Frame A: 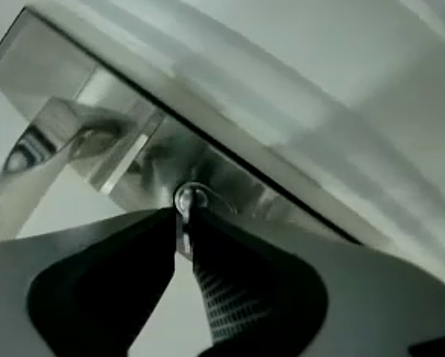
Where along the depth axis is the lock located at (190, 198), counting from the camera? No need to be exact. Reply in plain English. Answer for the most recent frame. It's 14 cm away.
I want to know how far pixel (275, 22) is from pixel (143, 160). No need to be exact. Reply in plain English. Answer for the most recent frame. Roughly 11 cm.
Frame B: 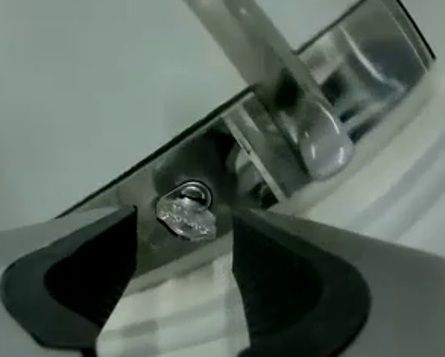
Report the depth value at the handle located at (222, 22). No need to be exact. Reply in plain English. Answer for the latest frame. 7 cm.
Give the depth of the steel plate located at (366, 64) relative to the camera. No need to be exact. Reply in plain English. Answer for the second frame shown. It's roughly 13 cm from the lens.
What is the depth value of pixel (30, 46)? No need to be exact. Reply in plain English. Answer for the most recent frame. Looks like 12 cm.
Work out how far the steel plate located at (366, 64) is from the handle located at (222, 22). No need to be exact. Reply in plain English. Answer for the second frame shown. Approximately 12 cm.
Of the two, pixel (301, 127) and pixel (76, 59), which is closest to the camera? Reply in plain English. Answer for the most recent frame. Pretty sure it's pixel (301, 127).
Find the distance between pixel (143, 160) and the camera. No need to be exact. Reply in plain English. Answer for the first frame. 14 cm, roughly.
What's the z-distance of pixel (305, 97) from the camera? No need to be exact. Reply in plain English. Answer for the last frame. 7 cm.
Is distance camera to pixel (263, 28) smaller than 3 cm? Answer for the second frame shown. no
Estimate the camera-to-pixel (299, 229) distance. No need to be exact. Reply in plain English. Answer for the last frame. It's roughly 8 cm from the lens.
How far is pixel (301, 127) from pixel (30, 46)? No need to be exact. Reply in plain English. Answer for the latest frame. My estimate is 20 cm.
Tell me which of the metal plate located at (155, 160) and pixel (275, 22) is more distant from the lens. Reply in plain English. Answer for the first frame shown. It's the metal plate located at (155, 160).
